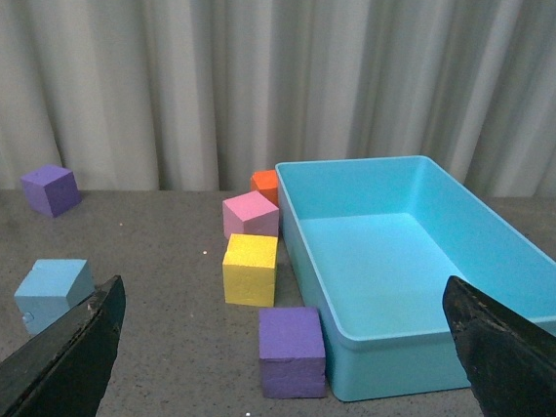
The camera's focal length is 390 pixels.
Query: Is the yellow cube at (249,265) more than 11 centimeters in width? Yes or no?
Result: No
Query: How far does the yellow cube at (249,265) lie from the point of view of this shot?
Result: 43.3 centimeters
